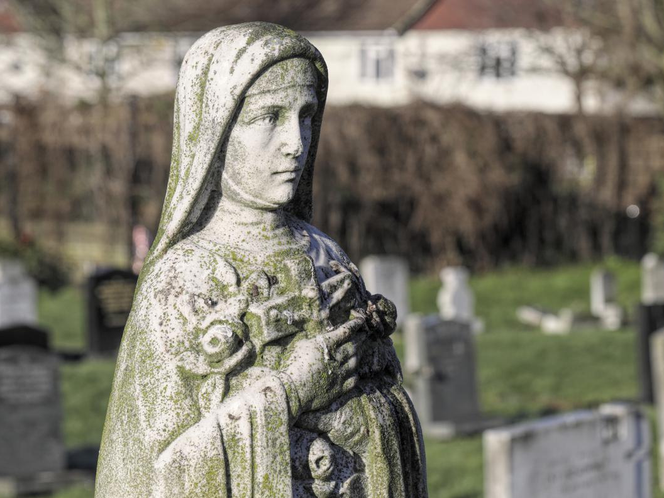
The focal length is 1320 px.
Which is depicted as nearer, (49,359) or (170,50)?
(49,359)

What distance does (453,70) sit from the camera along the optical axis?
32.9m

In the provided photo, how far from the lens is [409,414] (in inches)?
127

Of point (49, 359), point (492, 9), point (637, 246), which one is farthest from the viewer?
point (492, 9)

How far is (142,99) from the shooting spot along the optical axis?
24.9 m

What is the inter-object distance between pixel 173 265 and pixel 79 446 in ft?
32.0

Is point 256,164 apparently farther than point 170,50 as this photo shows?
No

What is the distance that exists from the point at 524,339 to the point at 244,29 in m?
14.2

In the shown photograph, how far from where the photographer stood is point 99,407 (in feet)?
44.5

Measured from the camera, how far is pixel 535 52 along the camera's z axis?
3115 centimetres

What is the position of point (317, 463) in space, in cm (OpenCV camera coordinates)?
(-3, 50, 306)

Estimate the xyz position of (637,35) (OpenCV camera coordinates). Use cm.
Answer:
(640, -448, 2746)

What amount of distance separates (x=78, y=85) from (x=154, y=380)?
3520 cm

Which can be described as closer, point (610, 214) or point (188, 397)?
point (188, 397)

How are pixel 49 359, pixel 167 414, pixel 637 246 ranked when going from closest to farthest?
1. pixel 167 414
2. pixel 49 359
3. pixel 637 246

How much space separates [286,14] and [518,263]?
1210cm

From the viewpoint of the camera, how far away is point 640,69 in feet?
91.2

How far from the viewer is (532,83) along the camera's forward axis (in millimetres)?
36912

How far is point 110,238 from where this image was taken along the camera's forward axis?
1010 inches

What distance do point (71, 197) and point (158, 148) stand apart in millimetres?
2098

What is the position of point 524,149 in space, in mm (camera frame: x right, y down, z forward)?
(3960, -2055, 27067)

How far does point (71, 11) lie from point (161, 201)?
17.4 ft

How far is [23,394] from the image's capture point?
37.1 ft
